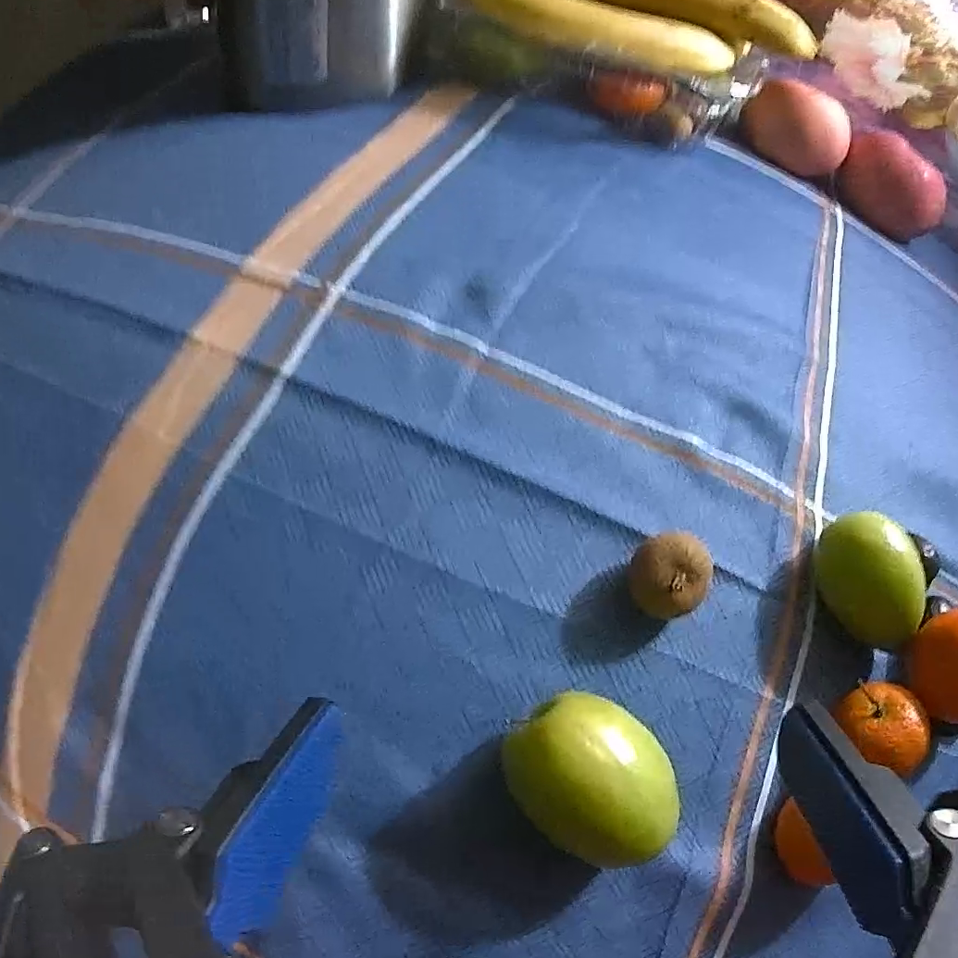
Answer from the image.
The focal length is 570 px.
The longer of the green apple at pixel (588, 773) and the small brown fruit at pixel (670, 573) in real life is the green apple.
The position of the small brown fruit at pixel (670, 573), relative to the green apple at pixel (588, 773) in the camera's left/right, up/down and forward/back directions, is 2.5 cm to the right, 4.5 cm up and 3.6 cm forward.
